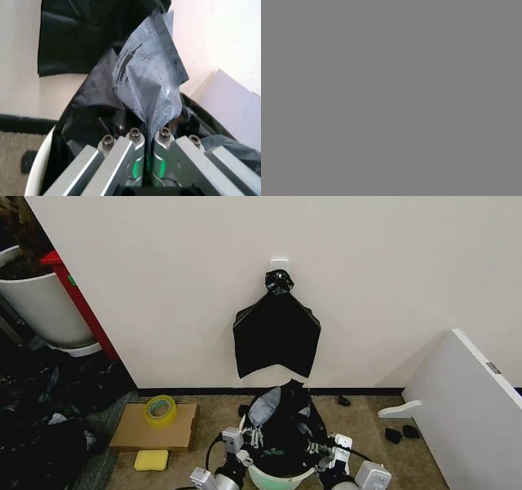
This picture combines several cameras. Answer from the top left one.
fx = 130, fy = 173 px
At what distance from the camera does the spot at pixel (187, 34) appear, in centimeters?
48.3 centimeters.
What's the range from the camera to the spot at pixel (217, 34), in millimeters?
543 millimeters.
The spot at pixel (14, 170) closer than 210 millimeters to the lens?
Nope.
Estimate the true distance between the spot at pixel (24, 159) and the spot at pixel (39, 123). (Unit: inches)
3.6 inches.
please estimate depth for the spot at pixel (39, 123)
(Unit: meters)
0.419 meters.
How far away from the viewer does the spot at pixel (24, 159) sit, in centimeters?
40.6 centimeters.
